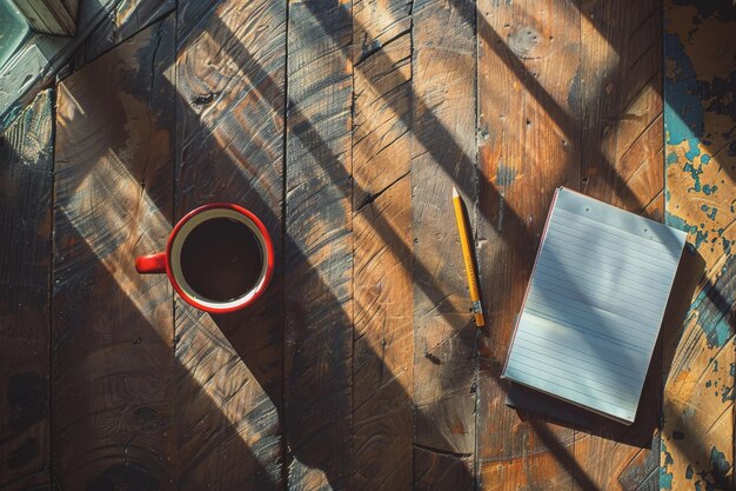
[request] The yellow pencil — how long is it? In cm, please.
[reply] 13.7 centimeters
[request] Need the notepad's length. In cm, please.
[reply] 18.9 centimeters
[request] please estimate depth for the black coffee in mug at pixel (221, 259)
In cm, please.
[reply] 116.4 centimeters
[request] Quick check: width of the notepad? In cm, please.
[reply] 12.9 centimeters
